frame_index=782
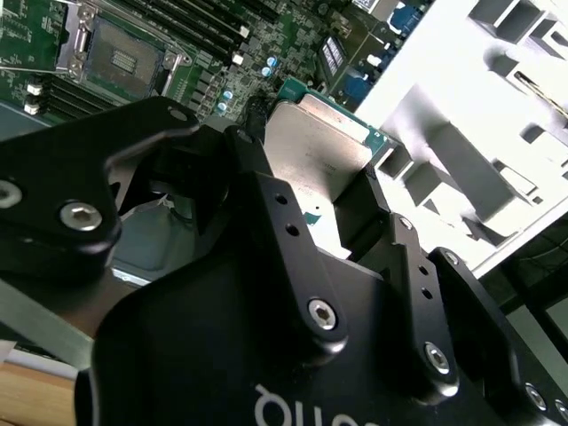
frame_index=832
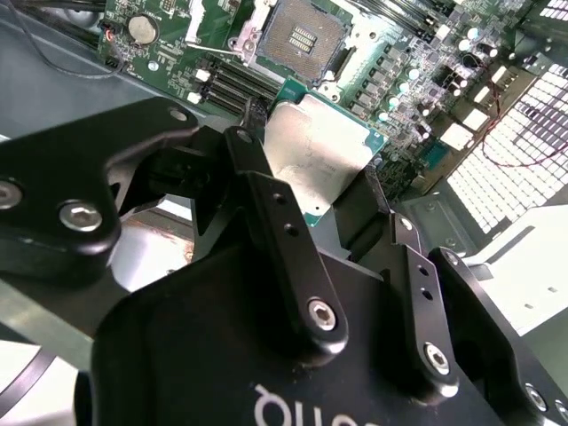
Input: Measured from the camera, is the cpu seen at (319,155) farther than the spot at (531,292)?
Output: Nope.
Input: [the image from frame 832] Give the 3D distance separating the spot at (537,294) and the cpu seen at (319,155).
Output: About 0.504 metres.
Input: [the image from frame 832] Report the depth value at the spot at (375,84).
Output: About 0.294 metres.
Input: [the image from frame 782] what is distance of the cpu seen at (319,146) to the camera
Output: About 0.141 metres.
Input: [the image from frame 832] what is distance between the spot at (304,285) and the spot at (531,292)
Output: About 0.547 metres.
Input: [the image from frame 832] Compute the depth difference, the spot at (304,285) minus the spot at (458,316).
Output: About -0.039 metres.
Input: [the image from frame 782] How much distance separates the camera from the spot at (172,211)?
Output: About 0.341 metres.
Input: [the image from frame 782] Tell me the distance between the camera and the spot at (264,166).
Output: About 0.104 metres.
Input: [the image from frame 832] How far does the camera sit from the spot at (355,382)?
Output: About 0.068 metres.
